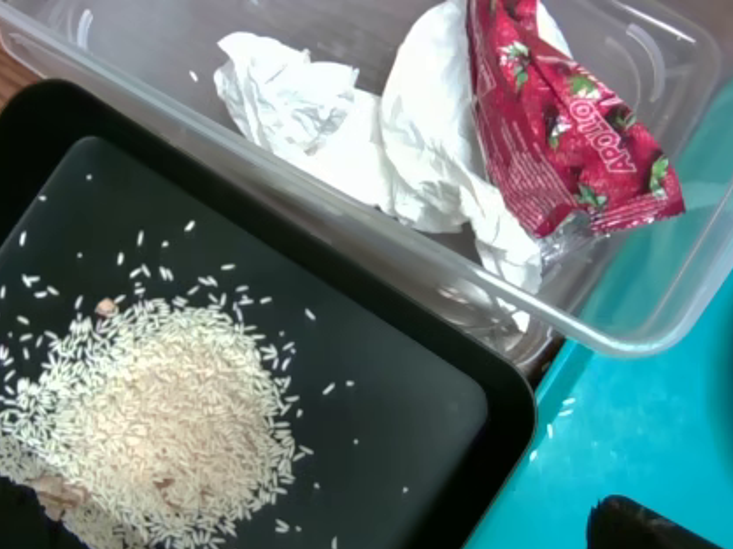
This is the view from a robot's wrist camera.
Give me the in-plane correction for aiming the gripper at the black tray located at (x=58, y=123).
128 millimeters to the left and 35 millimeters up
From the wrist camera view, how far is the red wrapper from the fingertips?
175 millimeters
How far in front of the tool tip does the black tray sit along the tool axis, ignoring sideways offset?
220 millimeters
